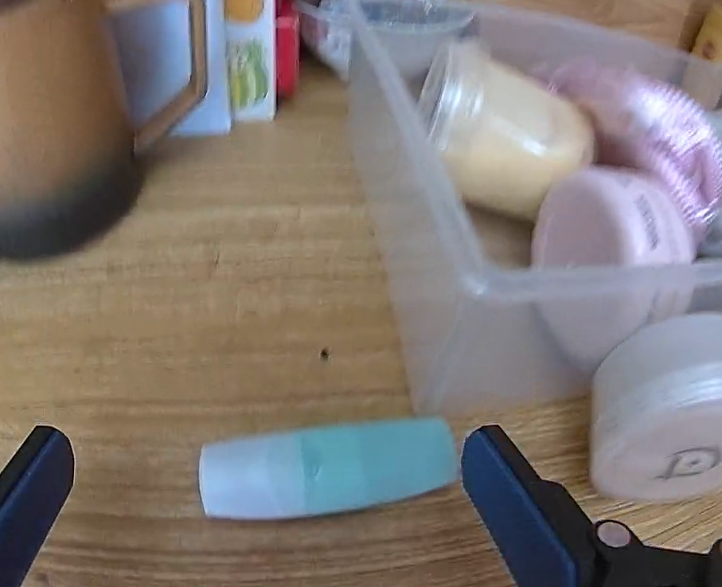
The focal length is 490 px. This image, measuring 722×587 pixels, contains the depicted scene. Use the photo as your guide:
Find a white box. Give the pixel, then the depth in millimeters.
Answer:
(249, 32), 196 millimeters

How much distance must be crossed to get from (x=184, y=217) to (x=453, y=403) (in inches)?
5.07

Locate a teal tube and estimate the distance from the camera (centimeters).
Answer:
(325, 469), 12.3 centimeters

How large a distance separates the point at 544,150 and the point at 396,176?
0.204 feet

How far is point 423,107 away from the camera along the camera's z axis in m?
0.175

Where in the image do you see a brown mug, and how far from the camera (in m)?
(15,99), 0.112 m

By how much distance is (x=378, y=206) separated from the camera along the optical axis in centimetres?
18.5

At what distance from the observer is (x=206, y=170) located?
210mm

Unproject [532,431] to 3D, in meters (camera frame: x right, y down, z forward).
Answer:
(0.059, 0.045, 0.152)

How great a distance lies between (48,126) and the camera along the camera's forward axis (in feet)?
0.418

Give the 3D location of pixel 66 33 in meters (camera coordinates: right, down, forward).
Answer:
(-0.085, -0.081, 0.113)

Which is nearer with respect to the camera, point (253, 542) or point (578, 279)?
point (578, 279)

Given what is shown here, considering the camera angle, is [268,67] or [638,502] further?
[268,67]

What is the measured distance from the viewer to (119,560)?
0.356 feet

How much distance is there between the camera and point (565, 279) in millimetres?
93

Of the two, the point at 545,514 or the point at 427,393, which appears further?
the point at 427,393

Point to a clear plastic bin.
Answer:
[437, 290]

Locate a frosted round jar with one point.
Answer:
[684, 409]

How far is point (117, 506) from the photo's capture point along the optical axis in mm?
118

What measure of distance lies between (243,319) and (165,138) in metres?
0.118

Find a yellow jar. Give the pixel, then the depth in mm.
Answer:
[517,131], 162 mm

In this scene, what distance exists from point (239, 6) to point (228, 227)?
3.98 inches

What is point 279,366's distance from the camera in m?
0.155
